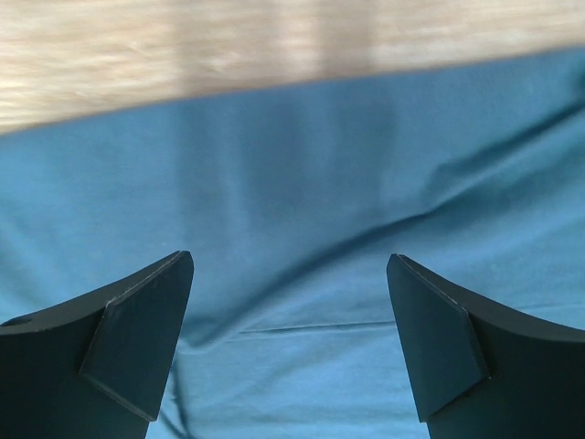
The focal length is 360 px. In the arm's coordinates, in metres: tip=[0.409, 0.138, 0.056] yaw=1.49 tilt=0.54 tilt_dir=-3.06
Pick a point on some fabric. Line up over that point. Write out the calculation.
Fabric: pixel (291, 189)
Going straight down, the gripper lands at: (296, 227)
Offset right in the picture ≈ -0.003 m
Offset up in the picture ≈ 0.021 m
Picture right, in the arm's axes = (cos(yaw), sin(yaw)) = (cos(1.49), sin(1.49)) = (0.081, 0.997)
Picture up, in the arm's axes = (-sin(yaw), cos(yaw)) = (-0.997, 0.081)
Move = offset right × picture right + offset up × picture up = -0.003 × (0.081, 0.997) + 0.021 × (-0.997, 0.081) = (-0.021, -0.001) m
New position = tip + move = (0.409, 0.138) + (-0.021, -0.001) = (0.388, 0.137) m
Length of the move = √((-0.021)² + (-0.001)²) = 0.021 m
Lined up already (within 0.02 m)? 0.021 ≥ 0.02, so no
